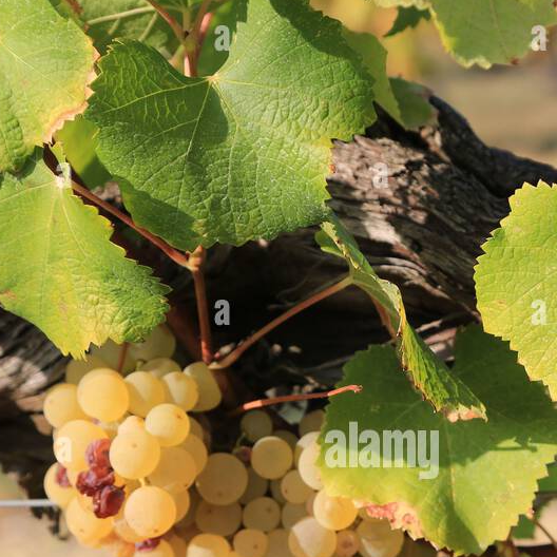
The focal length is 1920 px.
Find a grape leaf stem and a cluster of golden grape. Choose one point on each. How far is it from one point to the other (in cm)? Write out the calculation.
Grape leaf stem: pixel (281, 321), depth: about 58.3 cm
Cluster of golden grape: pixel (245, 523), depth: about 62.8 cm
Difference in the image plane: about 6.3 cm
Depth difference = 62.8 - 58.3 = 4.5 cm
Total distance = sqrt(difference in the image plane^2 + depth difference^2) = sqrt(6.3^2 + 4.5^2) = 7.7 cm
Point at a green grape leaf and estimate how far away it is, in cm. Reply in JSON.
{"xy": [39, 251], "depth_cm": 55.3}
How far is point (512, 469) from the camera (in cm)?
57.2
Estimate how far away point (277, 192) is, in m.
0.542
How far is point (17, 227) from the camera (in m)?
0.552
